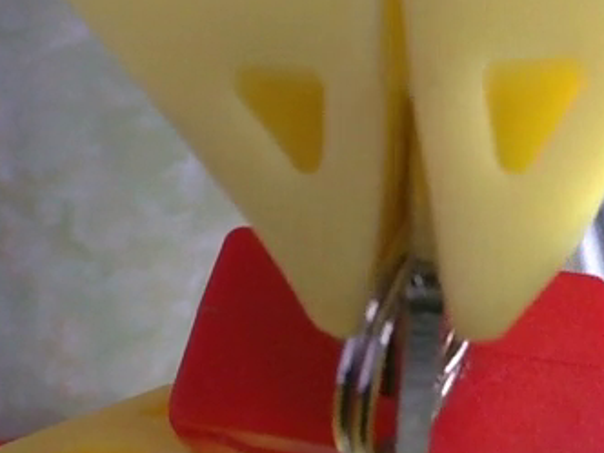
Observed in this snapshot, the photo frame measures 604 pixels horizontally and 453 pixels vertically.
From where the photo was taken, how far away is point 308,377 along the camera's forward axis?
66 mm

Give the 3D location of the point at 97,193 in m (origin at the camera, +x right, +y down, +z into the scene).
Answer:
(-0.088, -0.015, 0.320)

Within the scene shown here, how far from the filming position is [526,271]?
0.146ft

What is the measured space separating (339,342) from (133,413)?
2.7cm

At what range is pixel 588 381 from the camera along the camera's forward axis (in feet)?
0.208

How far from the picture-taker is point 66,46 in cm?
34.0

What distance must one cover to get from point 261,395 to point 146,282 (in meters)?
0.252

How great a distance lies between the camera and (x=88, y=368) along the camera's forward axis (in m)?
0.301

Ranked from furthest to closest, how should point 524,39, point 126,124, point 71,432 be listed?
point 126,124, point 71,432, point 524,39

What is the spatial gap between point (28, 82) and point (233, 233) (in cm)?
29.2

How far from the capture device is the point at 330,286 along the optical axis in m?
0.052

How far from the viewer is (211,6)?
3.9 centimetres

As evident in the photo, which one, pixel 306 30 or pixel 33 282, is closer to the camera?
pixel 306 30

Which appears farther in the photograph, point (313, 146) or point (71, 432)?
point (71, 432)

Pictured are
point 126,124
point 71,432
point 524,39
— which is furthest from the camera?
point 126,124

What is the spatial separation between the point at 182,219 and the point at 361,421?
0.867ft

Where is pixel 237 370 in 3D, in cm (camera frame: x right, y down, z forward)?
(-0.6, 1.3, 6.7)

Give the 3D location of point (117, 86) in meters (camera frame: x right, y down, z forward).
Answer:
(-0.084, -0.065, 0.334)

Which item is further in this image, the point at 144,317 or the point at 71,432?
the point at 144,317

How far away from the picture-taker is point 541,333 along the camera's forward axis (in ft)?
0.215

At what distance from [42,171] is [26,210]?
0.059 feet

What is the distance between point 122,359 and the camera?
30.1 centimetres

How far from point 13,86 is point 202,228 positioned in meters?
0.111
